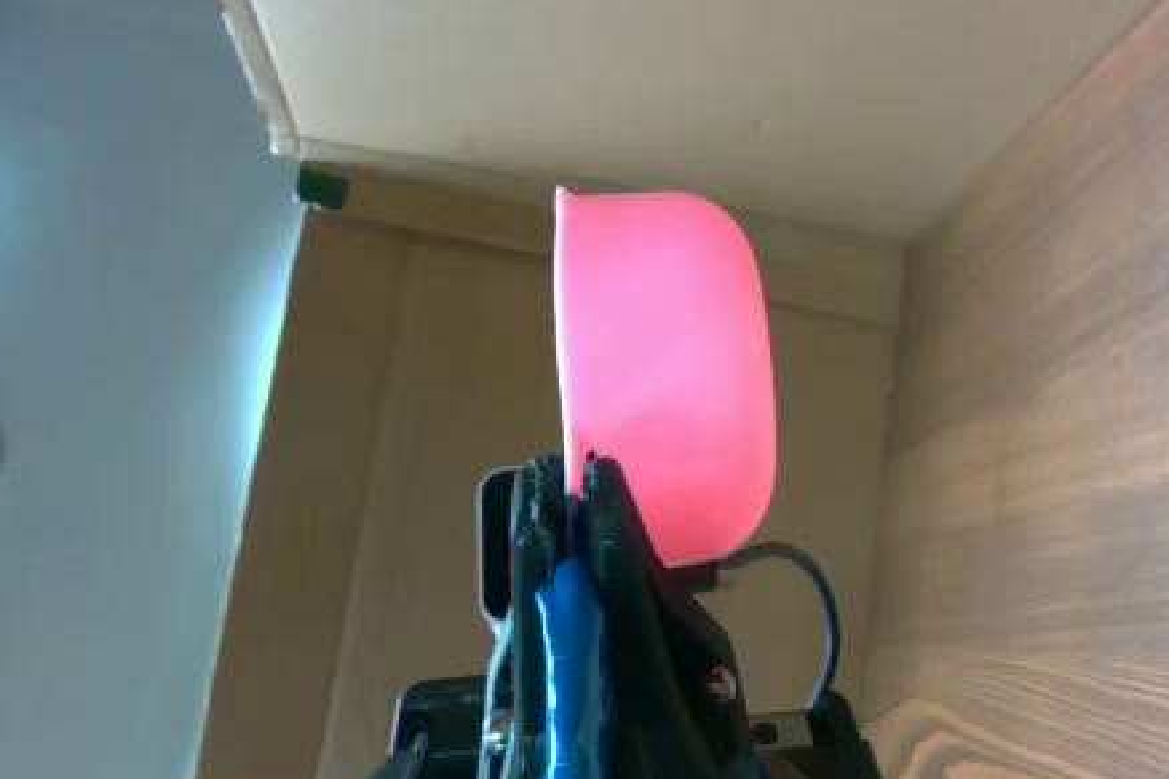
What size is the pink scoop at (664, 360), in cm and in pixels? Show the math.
Actual size ~ 6.2 cm
Edge pixels: (653, 193), (678, 564)
Apparent size = sqrt((678 - 653)**2 + (564 - 193)**2) = 372 px
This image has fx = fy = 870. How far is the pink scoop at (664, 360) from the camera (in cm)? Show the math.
Distance = focal length * actual size / apparent size = 870 * 6.2 / 372 = 14.5 cm
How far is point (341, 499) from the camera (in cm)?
100.1
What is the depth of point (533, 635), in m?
0.106
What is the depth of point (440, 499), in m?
1.002
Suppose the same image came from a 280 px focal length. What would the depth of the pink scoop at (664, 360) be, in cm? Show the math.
Distance = focal length * actual size / apparent size = 280 * 6.2 / 372 = 4.7 cm
